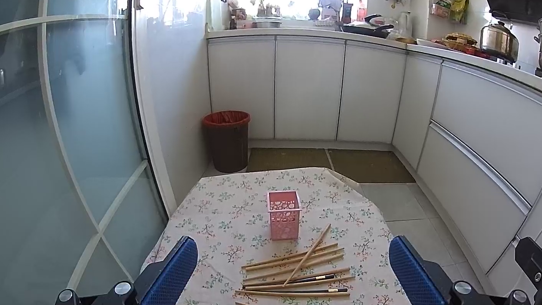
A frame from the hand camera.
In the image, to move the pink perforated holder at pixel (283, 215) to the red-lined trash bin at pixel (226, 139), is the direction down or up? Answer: Up
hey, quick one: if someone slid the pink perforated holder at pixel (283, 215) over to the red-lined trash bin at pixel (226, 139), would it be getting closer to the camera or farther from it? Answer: Farther
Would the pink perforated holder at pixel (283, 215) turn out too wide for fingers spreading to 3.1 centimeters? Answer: Yep
